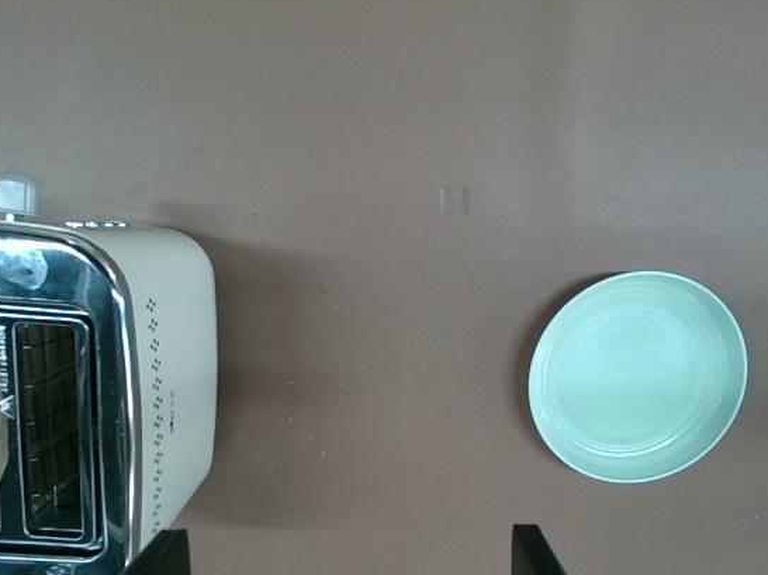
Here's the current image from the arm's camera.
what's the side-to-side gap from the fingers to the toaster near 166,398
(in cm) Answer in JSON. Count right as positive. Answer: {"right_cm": -14.2}
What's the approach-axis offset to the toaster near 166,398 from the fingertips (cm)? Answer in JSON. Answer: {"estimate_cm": 21.0}
